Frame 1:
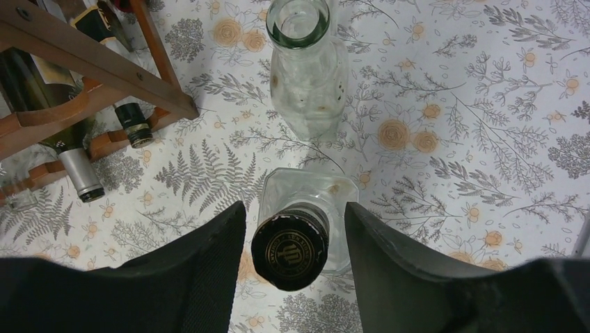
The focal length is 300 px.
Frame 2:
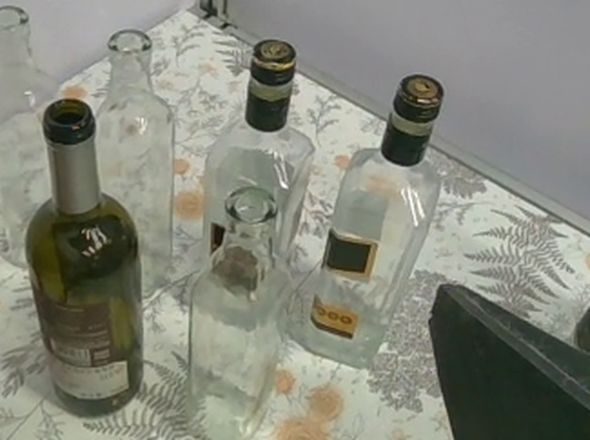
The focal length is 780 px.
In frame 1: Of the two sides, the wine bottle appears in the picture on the left.
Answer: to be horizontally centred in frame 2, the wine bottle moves right.
